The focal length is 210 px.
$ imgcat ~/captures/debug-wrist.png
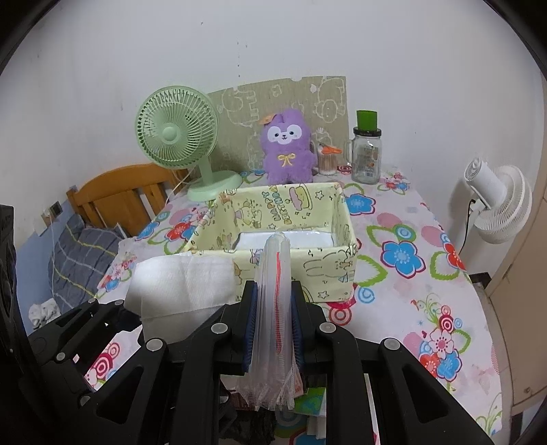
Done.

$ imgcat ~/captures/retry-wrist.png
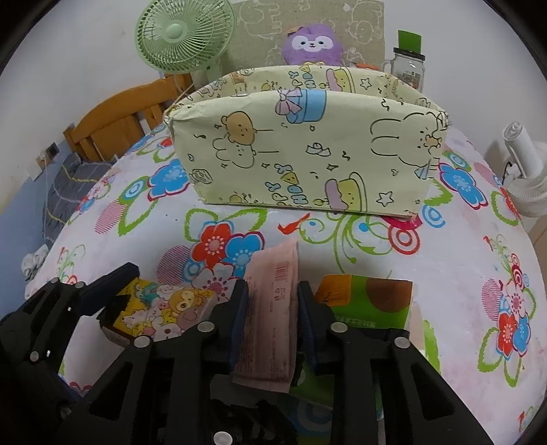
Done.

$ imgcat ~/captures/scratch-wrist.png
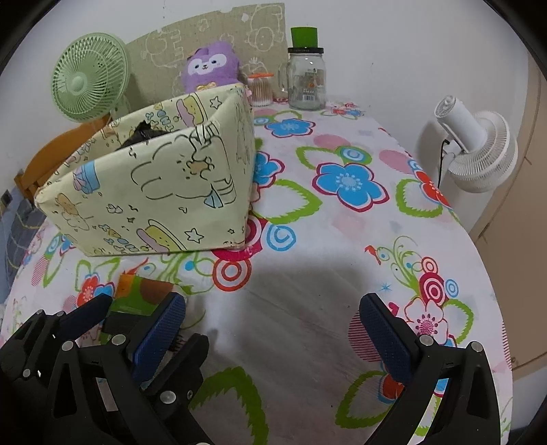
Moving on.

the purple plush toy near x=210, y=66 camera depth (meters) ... 0.332
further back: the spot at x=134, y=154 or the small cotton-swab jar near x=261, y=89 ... small cotton-swab jar near x=261, y=89
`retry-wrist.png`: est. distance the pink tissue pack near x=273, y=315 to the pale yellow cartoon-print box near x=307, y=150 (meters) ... 0.103
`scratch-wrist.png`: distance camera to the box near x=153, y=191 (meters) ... 0.111
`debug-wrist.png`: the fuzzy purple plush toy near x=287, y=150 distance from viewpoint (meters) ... 0.505
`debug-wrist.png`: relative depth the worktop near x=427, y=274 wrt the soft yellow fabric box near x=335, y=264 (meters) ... 0.049
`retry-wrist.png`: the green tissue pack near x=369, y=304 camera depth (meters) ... 0.094
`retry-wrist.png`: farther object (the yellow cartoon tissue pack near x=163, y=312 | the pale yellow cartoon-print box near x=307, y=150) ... pale yellow cartoon-print box
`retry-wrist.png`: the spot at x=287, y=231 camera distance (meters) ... 0.165
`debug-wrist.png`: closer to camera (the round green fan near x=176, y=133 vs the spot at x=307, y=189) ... spot at x=307, y=189
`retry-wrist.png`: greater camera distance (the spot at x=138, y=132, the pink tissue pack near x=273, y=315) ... spot at x=138, y=132
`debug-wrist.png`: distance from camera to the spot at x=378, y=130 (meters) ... 0.414
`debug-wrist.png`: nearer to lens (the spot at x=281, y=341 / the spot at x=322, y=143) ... spot at x=281, y=341
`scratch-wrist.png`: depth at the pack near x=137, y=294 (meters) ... 0.116
